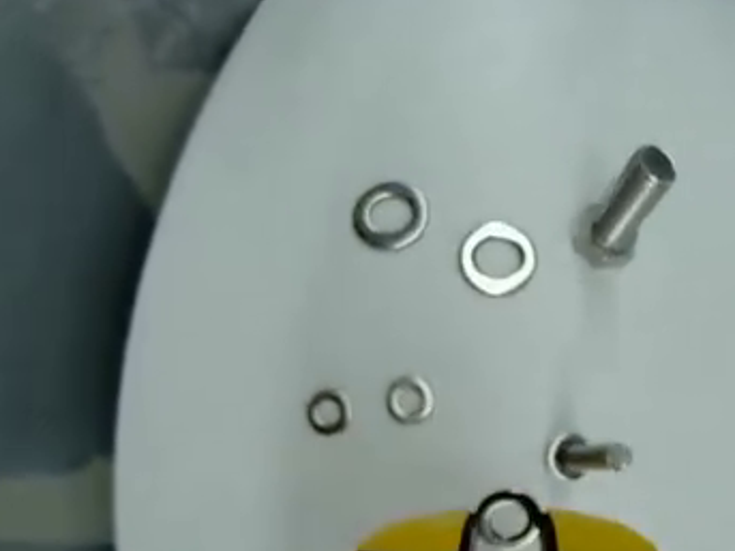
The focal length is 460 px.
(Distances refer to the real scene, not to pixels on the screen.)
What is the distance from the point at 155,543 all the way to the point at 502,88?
1.014 ft

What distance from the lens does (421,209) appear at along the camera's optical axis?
21.9cm

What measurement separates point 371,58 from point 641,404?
252mm

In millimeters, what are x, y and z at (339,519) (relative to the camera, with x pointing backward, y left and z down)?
(-171, 17, 100)

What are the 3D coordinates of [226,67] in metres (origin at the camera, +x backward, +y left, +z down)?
(-0.290, 0.108, -0.145)

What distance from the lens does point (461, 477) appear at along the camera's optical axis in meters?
0.170

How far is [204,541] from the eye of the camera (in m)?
0.176

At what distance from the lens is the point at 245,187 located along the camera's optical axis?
0.798ft

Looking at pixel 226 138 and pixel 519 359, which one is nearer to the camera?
pixel 519 359

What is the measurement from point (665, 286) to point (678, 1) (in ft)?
0.964

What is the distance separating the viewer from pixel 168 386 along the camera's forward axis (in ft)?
0.681

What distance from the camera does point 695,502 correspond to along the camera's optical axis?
0.474 feet

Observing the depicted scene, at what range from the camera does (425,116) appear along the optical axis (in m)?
0.243

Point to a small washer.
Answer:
(506, 524)

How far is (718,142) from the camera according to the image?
0.215 metres

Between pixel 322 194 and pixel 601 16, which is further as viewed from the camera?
pixel 601 16

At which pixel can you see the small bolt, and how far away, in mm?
(592, 455), 126 mm

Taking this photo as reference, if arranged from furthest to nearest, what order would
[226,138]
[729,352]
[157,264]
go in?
[226,138] → [157,264] → [729,352]

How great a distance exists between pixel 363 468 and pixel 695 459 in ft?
0.492
